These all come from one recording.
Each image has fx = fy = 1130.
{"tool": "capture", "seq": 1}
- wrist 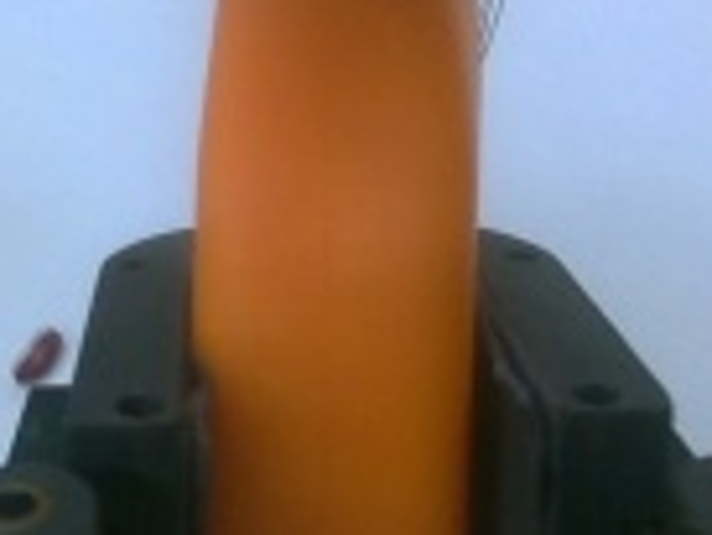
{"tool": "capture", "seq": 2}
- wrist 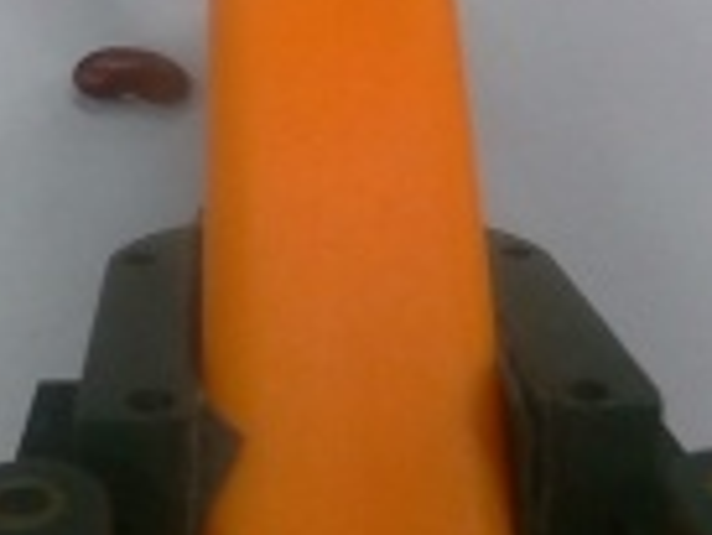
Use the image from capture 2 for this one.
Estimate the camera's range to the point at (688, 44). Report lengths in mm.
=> The camera is 200 millimeters from the point at (688, 44).
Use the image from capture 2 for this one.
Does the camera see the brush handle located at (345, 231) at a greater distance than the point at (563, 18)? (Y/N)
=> N.
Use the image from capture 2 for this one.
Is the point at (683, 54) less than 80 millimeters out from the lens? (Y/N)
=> N.
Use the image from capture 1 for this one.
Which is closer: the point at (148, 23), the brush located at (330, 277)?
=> Looks like the brush located at (330, 277).
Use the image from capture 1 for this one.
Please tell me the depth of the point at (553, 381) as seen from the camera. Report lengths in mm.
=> 80 millimeters or so.
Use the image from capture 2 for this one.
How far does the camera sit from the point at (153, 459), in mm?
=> Roughly 74 millimeters from the viewpoint.
